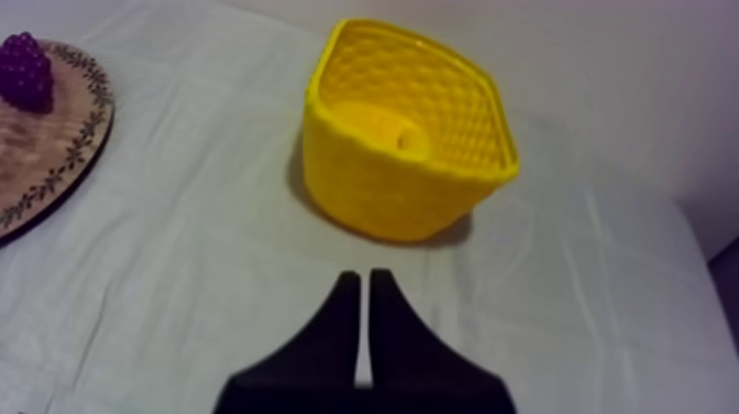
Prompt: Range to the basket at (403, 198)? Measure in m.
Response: 0.31 m.

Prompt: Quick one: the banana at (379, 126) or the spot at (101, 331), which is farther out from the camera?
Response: The banana at (379, 126).

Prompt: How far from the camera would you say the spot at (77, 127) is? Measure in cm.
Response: 31 cm.

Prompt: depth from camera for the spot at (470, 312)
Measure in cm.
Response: 35 cm.

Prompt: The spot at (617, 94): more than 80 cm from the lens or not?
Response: No.

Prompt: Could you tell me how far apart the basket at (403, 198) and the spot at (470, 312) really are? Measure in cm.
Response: 12 cm.

